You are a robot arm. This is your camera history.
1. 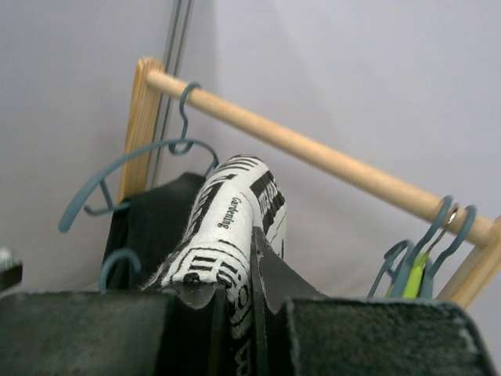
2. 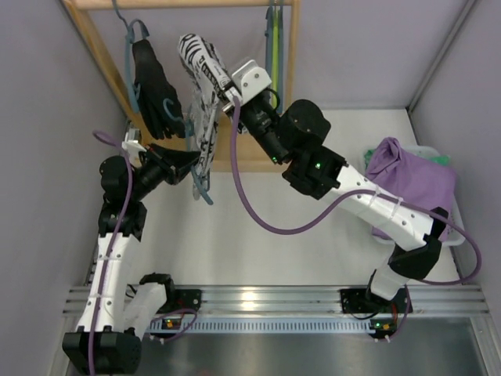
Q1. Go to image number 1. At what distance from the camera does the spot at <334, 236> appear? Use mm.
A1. around 631 millimeters

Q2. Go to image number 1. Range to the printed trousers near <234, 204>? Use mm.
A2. around 135 millimeters

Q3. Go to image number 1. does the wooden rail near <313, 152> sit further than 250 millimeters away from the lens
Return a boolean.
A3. true

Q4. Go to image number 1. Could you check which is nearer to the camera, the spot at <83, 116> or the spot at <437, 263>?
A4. the spot at <437, 263>

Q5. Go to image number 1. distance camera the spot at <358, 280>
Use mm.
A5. around 625 millimeters

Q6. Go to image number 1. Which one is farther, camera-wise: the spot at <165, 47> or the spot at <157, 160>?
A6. the spot at <157, 160>

